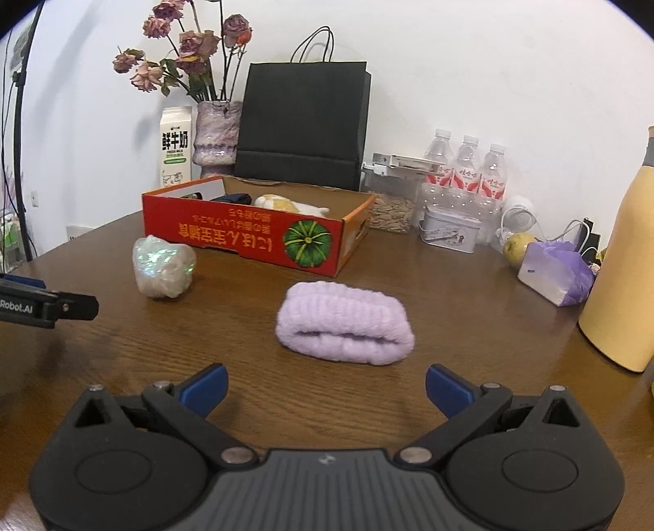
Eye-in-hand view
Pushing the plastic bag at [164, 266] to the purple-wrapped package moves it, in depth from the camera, farther
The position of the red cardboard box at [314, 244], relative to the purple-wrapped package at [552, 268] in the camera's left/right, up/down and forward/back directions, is 35.9 cm left, 1.7 cm up and 2.8 cm back.
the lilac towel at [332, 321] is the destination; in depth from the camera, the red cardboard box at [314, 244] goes closer
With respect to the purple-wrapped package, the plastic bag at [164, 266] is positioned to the left in the frame.
